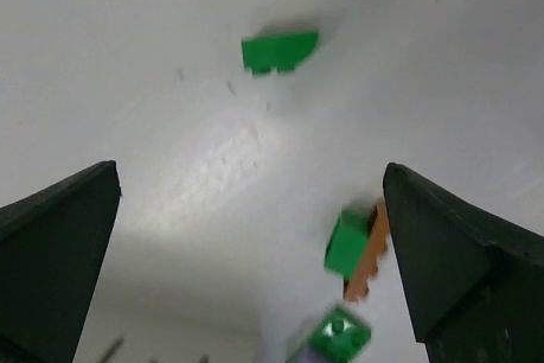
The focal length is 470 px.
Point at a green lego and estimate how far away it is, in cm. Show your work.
Position in the image: (269, 52)
Edge pixels: (243, 56), (314, 48)
Size in the image = √((314 − 243)² + (56 − 48)²) = 71 px
Physical size ≈ 4.3 cm
Distance = focal length × physical size / size in the image = 470 × 4.3 / 71 = 28.5 cm
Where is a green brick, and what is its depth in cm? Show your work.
Position in the image: (347, 242)
Edge pixels: (334, 271), (359, 216)
Size in the image = √((359 − 334)² + (271 − 216)²) = 60 px
Physical size ≈ 3.9 cm
Distance = focal length × physical size / size in the image = 470 × 3.9 / 60 = 30.6 cm
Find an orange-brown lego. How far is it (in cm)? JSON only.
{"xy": [356, 287], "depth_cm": 29.4}
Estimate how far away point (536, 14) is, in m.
0.282
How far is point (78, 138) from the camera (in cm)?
34.8
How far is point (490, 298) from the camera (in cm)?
7.6
